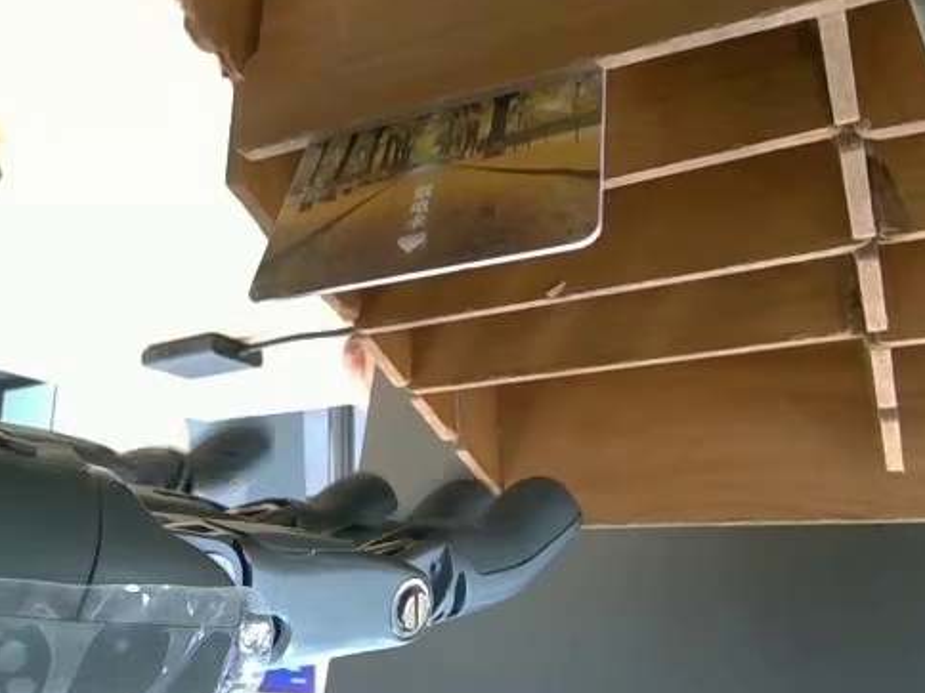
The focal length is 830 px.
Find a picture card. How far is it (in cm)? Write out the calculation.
Position in the image: (434, 180)
Opposite edges: (267, 226), (599, 153)
Apparent size = √((599 - 267)² + (226 - 153)²) = 340 px
True size ≈ 5.7 cm
Distance = focal length · true size / apparent size = 830 · 5.7 / 340 = 13.9 cm
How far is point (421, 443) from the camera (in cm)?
38.7
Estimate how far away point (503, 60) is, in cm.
13.9
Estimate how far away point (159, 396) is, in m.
0.715
